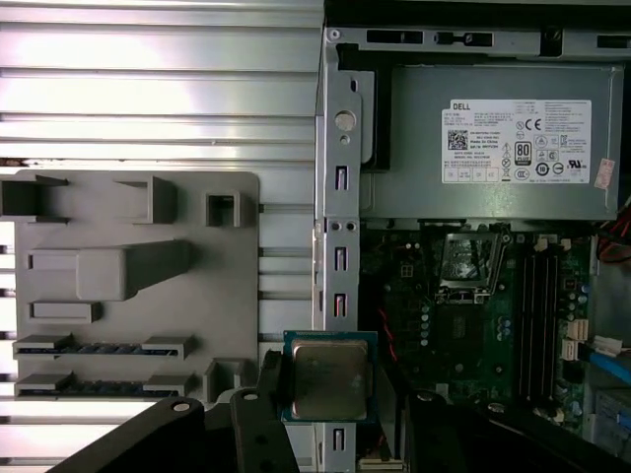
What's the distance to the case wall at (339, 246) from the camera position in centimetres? 18.4
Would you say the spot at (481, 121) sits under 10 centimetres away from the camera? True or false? False.
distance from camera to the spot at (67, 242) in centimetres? 34.8
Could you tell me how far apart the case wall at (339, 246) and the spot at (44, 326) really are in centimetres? 31.5
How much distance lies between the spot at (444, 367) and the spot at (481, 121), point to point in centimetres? 23.2
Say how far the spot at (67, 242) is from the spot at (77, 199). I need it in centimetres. 4.0
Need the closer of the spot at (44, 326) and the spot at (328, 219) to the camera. spot at (328, 219)
